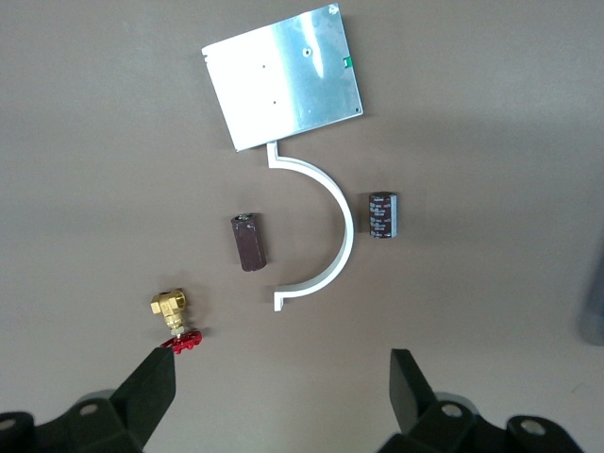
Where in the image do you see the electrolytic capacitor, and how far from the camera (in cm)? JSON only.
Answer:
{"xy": [381, 216], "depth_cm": 39.2}

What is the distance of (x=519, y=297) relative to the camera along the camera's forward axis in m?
0.449

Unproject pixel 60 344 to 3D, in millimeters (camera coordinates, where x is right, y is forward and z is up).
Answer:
(-333, 495, -156)

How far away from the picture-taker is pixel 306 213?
42.3 cm

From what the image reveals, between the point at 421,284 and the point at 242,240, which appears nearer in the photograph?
the point at 242,240

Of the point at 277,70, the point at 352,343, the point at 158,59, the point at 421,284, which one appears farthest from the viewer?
the point at 352,343

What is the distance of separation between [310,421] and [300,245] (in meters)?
0.273

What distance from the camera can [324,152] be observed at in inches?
15.68

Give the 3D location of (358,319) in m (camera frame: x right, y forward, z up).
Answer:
(0.068, 0.467, -0.114)

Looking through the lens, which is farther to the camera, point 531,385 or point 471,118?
point 531,385

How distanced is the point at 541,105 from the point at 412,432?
40.0 centimetres

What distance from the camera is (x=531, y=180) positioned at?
0.401m

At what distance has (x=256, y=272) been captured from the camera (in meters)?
0.450

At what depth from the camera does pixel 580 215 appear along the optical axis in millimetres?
413

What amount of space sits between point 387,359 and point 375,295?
9.8 centimetres

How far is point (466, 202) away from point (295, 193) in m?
0.193

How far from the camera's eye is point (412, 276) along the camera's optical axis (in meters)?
0.444

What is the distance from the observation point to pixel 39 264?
0.455 metres
